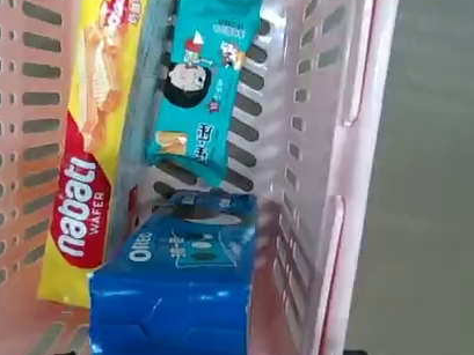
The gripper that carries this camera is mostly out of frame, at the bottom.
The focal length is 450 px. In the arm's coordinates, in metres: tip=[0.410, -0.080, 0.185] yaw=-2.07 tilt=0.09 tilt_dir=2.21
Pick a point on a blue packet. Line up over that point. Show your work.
Blue packet: at (174, 317)
Spot straight below the gripper: (216, 343)
Error right in the image: about -0.016 m
Error up in the image: about 0.010 m
Image right, in the arm's axes = (cos(yaw), sin(yaw)) = (cos(-2.07), sin(-2.07)) = (-0.479, -0.878)
Image up, in the arm's axes = (-sin(yaw), cos(yaw)) = (0.878, -0.479)
Move = error right * image right + error up * image up = -0.016 * (-0.479, -0.878) + 0.010 * (0.878, -0.479) = (0.016, 0.009) m
New position = tip + move = (0.410, -0.080) + (0.016, 0.009) = (0.426, -0.071) m
Length of the move = sqrt(0.016^2 + 0.009^2) = 0.018 m
Lined up to begin with (within 0.02 m)? 0.018 < 0.02, so yes
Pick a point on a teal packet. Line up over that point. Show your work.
Teal packet: at (204, 74)
Spot straight below the gripper: (216, 343)
Error right in the image: about -0.018 m
Error up in the image: about 0.104 m
Image right, in the arm's axes = (cos(yaw), sin(yaw)) = (cos(-2.07), sin(-2.07)) = (-0.479, -0.878)
Image up, in the arm's axes = (-sin(yaw), cos(yaw)) = (0.878, -0.479)
Move = error right * image right + error up * image up = -0.018 * (-0.479, -0.878) + 0.104 * (0.878, -0.479) = (0.100, -0.034) m
New position = tip + move = (0.410, -0.080) + (0.100, -0.034) = (0.510, -0.114) m
Length of the move = sqrt(0.100^2 + (-0.034)^2) = 0.106 m
Lined up to begin with (within 0.02 m)? 0.106 >= 0.02, so no
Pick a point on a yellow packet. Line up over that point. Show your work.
Yellow packet: at (100, 126)
Spot straight below the gripper: (216, 343)
Error right in the image: about -0.064 m
Error up in the image: about 0.076 m
Image right, in the arm's axes = (cos(yaw), sin(yaw)) = (cos(-2.07), sin(-2.07)) = (-0.479, -0.878)
Image up, in the arm's axes = (-sin(yaw), cos(yaw)) = (0.878, -0.479)
Move = error right * image right + error up * image up = -0.064 * (-0.479, -0.878) + 0.076 * (0.878, -0.479) = (0.097, 0.020) m
New position = tip + move = (0.410, -0.080) + (0.097, 0.020) = (0.507, -0.060) m
Length of the move = sqrt(0.097^2 + 0.020^2) = 0.099 m
Lined up to begin with (within 0.02 m)? 0.099 >= 0.02, so no
